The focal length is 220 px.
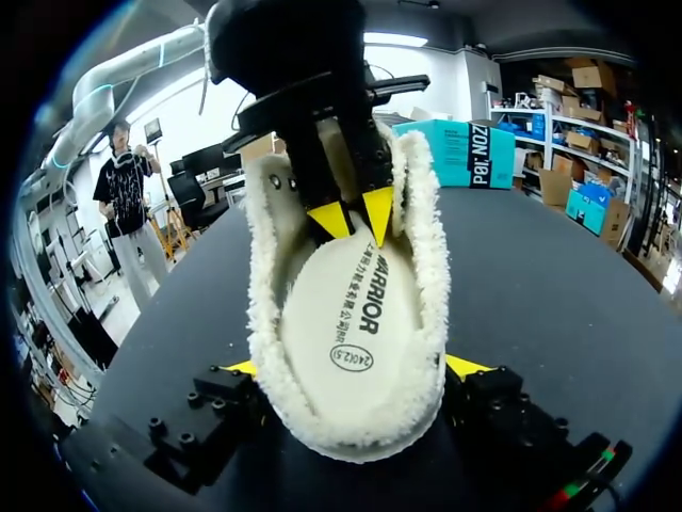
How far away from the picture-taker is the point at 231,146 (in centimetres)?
10.6

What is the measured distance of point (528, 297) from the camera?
0.138m

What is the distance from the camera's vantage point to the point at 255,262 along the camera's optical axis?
91 mm

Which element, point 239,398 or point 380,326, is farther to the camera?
point 380,326

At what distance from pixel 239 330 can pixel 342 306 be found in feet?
0.314

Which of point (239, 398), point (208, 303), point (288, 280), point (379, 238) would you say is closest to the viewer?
point (239, 398)

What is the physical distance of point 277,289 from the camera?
0.306ft

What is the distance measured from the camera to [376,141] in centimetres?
11.2

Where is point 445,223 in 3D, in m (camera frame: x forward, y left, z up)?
(0.261, -0.113, 0.061)

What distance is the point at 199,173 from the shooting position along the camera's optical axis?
7.262ft

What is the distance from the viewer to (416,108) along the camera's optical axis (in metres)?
2.455

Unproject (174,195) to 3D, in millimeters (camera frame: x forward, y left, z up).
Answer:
(1652, 1889, 797)

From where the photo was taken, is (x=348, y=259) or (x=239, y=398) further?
(x=348, y=259)

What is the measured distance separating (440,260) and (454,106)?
3.819m

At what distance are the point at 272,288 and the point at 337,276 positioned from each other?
0.034 metres

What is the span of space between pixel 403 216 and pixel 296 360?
9.1 cm

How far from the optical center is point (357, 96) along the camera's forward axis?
0.097 m

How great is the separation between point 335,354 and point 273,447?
5.5 cm

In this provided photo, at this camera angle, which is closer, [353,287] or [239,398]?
[239,398]

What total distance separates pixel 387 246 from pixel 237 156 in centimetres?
322.0

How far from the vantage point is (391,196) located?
0.119 metres

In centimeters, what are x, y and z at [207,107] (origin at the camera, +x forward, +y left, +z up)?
(207.7, 221.8, 246.1)

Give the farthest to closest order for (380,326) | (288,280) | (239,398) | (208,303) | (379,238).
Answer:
(208,303), (379,238), (288,280), (380,326), (239,398)
